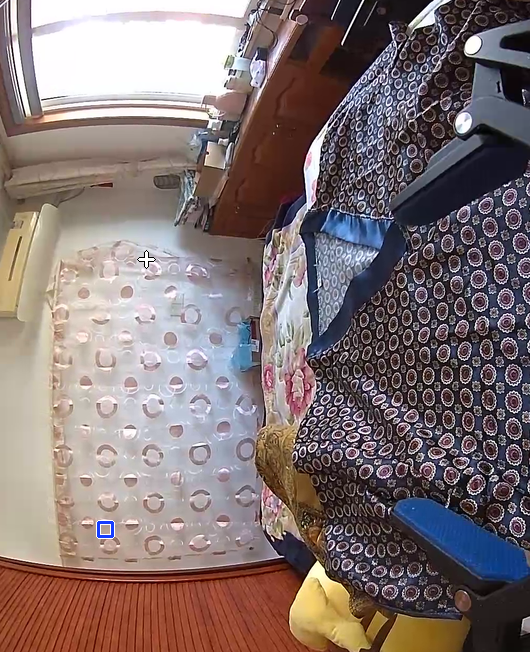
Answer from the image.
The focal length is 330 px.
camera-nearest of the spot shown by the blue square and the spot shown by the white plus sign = The spot shown by the blue square.
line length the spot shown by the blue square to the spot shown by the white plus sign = 183.6cm.
